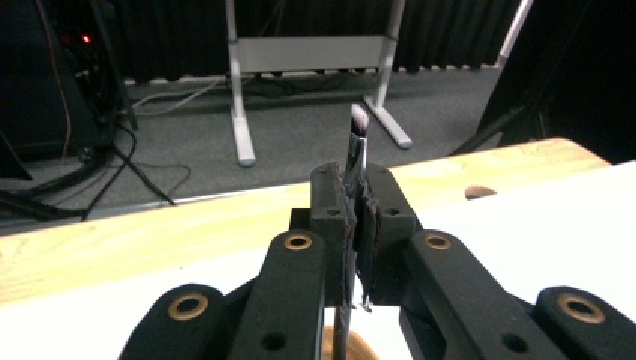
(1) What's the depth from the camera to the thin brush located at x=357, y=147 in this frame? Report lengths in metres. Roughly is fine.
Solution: 0.09 metres
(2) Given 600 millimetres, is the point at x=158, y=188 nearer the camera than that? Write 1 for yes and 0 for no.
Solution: 0
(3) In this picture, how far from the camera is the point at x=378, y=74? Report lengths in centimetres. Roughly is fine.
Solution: 165 centimetres
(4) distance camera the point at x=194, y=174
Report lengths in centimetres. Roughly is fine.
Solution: 133 centimetres
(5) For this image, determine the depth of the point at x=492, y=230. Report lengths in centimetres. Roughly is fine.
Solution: 34 centimetres
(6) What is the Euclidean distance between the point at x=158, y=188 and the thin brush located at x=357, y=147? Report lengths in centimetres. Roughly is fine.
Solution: 133 centimetres
